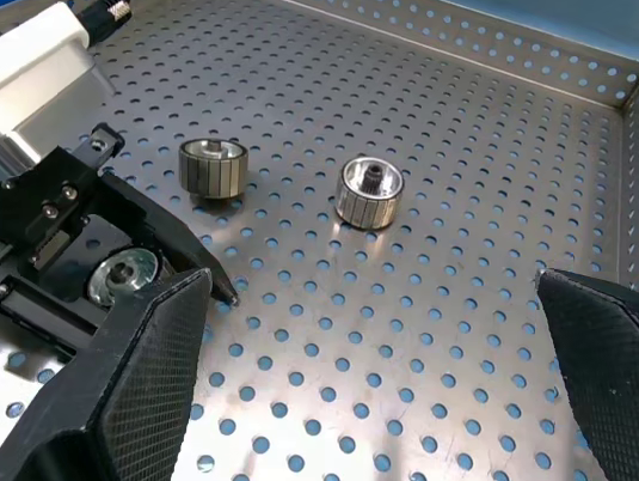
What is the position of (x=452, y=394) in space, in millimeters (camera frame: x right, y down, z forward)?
(57, 66, 203)

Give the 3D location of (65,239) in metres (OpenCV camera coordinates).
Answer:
(-0.103, 0.000, 0.190)

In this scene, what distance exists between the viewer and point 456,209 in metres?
0.28

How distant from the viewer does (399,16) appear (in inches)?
15.85

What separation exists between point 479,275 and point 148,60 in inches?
10.67

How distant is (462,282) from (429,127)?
0.13 meters

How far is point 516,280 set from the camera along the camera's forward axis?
0.811 ft

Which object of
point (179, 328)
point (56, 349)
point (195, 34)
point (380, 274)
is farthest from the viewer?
point (195, 34)

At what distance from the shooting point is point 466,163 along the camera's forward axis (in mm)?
306

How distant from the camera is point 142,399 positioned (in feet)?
0.22

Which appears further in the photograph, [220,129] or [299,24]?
[299,24]

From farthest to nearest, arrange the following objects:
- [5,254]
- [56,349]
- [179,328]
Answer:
[56,349]
[5,254]
[179,328]

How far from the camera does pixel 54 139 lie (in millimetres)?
120

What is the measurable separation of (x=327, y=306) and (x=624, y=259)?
17.0 centimetres

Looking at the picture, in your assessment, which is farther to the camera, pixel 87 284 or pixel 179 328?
pixel 87 284

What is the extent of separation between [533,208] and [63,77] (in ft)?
0.85

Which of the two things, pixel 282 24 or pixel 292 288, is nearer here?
pixel 292 288

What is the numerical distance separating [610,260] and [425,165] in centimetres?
11.8

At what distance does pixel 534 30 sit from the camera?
14.60 inches

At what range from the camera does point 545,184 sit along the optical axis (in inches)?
11.86

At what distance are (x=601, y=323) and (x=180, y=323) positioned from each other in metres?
0.07

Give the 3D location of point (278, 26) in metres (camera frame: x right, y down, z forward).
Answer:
(-0.034, -0.181, 0.395)

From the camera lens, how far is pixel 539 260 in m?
0.26
